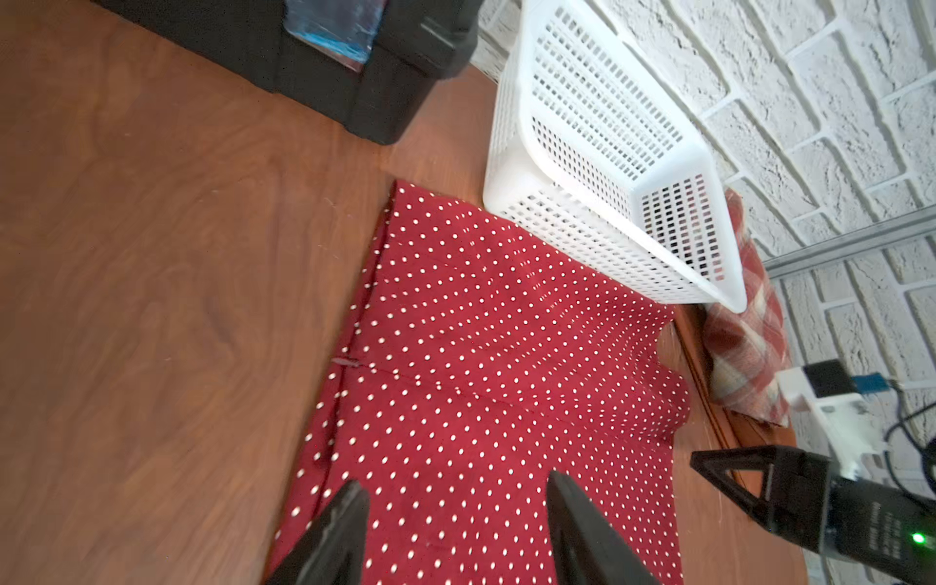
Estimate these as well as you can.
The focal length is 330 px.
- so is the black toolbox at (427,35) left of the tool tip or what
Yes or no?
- Yes.
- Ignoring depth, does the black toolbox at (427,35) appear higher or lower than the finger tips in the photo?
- Higher.
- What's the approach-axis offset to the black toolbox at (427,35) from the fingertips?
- About 176 millimeters.
